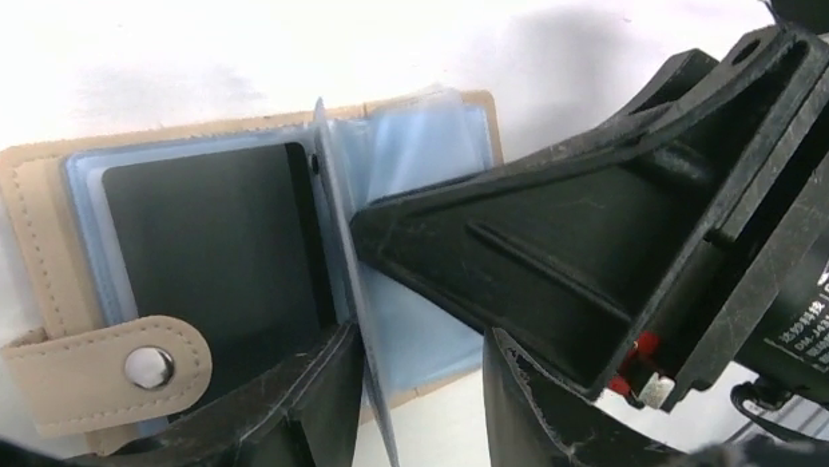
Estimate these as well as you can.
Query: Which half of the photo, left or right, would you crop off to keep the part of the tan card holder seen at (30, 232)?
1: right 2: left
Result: 1
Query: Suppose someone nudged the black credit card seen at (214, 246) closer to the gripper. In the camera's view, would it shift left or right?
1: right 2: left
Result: 1
